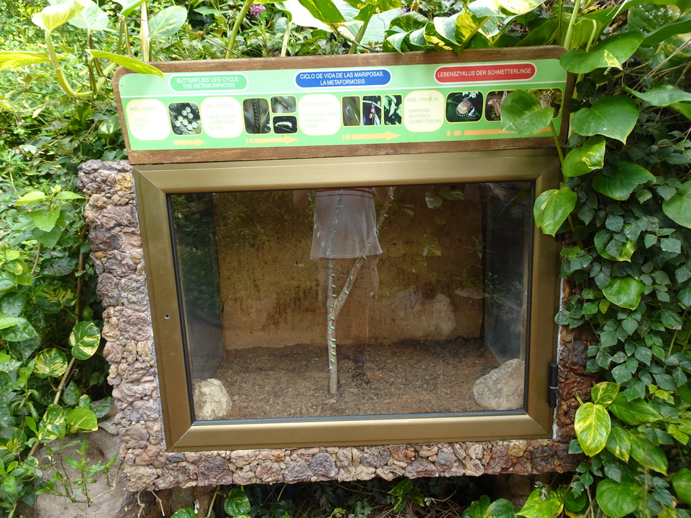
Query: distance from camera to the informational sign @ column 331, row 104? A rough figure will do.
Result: roughly 0.95 m
